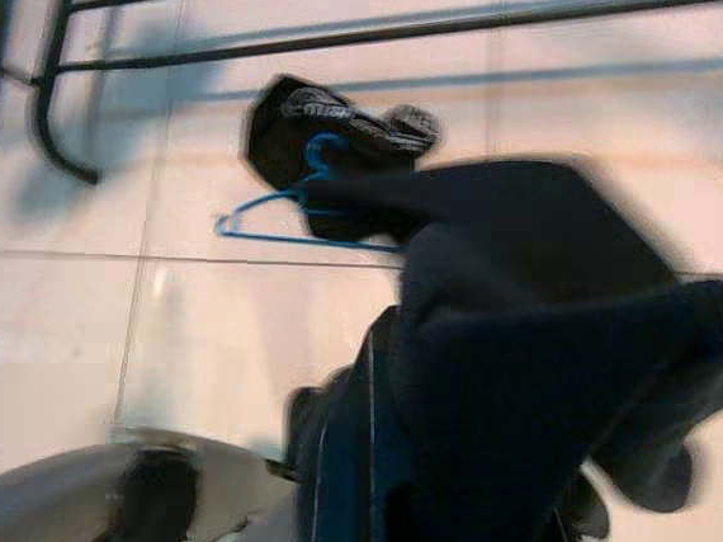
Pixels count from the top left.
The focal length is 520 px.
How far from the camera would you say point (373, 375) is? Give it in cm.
Approximately 7.7 centimetres.

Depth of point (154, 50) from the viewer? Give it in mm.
Approximately 947 millimetres.

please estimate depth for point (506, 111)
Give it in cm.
Approximately 73.2 centimetres.

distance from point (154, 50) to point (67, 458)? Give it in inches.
Approximately 31.2 inches.

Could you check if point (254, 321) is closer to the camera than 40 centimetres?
Nope.

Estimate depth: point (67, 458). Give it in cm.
Approximately 40.4 centimetres.

